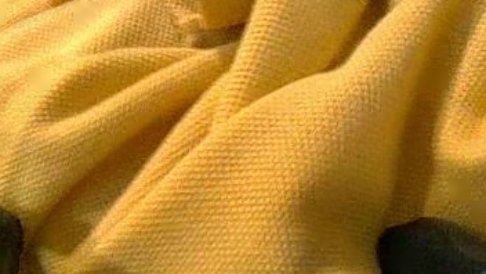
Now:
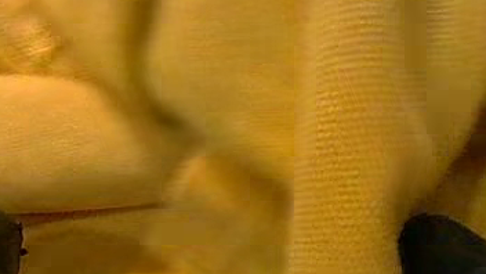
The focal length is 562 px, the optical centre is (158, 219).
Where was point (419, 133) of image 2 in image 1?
moved
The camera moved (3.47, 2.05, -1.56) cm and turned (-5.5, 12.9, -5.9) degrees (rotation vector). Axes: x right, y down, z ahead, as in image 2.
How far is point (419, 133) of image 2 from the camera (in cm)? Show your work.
In image 1: it moved, so can't triangulate
Depth by eye ~ 7.7 cm
